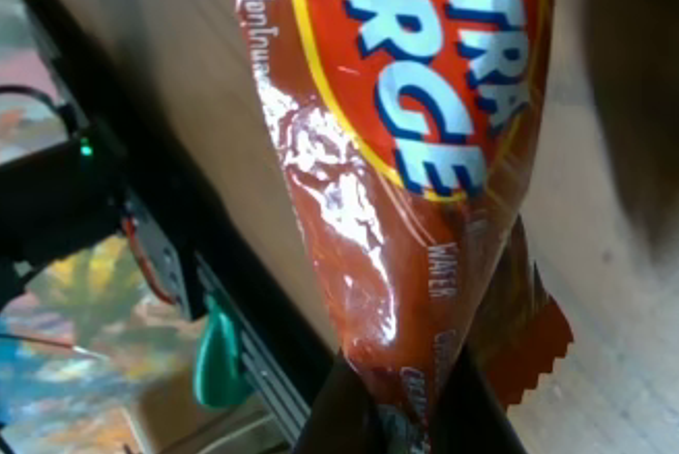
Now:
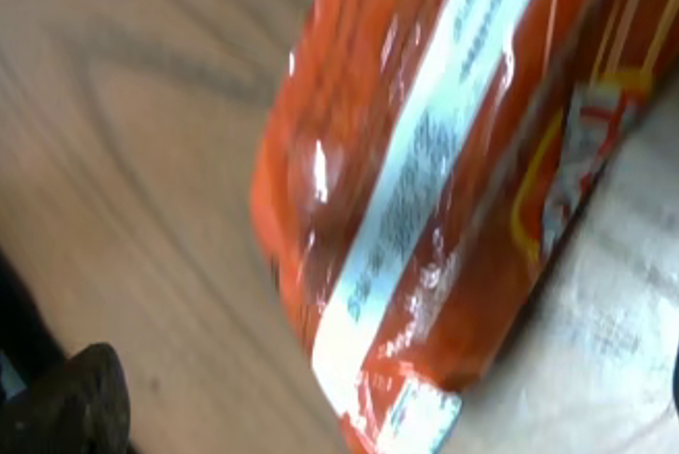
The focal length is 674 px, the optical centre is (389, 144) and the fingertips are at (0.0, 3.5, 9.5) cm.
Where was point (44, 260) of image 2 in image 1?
[230, 162]
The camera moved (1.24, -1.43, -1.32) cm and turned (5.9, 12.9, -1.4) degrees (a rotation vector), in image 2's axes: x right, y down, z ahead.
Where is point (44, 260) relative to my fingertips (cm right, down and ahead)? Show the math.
Match in image 1: (230, 162)
Lens distortion: small
Without the rotation = (230, 162) rotated by (-5.9, -12.9, 1.4) degrees = (54, 230)
Disparity in y = 230 − 260 = -30 px
Pixels from centre = 230 − 144 = 86 px
Depth = (focal length × move down − pixels from centre × move ahead) / disparity = (674 × (-1.43) − 86 × (-1.32)) / (-30) = (-963.82 − (-113.52)) / (-30) = -850.3 / (-30) = 28.3 cm
Right of the camera = (x − centre x) × depth / focal length = (44 − 389) × 28.3 / 674 = -14.5 cm
Down from the camera = (y − centre y) × depth / focal length = (260 − 144) × 28.3 / 674 = 4.9 cm
From the fingertips = (right, down, depth) − fingertips = (-14.5, 4.9, 28.3) − (0.0, 3.5, 9.5) = (-14.5, 1.4, 18.8) cm
If I closed now, would that point be between the fingertips? no
